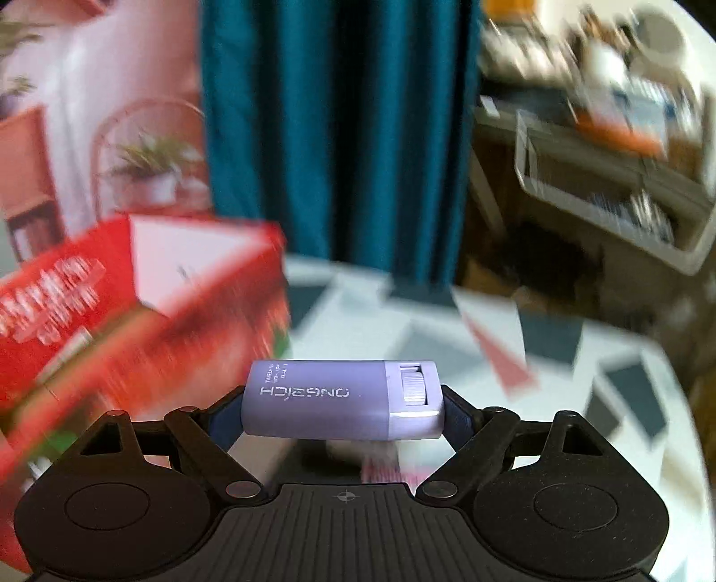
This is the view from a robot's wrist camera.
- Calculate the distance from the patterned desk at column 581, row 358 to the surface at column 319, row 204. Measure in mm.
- 422 mm
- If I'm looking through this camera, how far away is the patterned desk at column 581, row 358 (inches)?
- 13.1 in
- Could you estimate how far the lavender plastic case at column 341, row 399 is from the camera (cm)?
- 12.1 cm
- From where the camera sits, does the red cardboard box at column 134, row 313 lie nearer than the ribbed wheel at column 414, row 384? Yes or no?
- no
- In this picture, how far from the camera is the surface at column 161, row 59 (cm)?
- 67.0 cm
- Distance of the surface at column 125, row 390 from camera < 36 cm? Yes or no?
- yes
